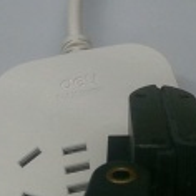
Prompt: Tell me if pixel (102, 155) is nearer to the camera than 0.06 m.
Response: No

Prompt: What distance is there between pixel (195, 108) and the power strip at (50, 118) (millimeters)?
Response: Roughly 51 mm.

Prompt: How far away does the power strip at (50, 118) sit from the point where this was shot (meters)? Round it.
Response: 0.12 m, roughly.

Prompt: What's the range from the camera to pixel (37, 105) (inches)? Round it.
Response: About 5 in.

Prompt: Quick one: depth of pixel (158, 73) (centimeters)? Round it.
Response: Pixel (158, 73) sits about 12 cm away.

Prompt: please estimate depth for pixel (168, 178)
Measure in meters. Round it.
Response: Its depth is about 0.07 m.

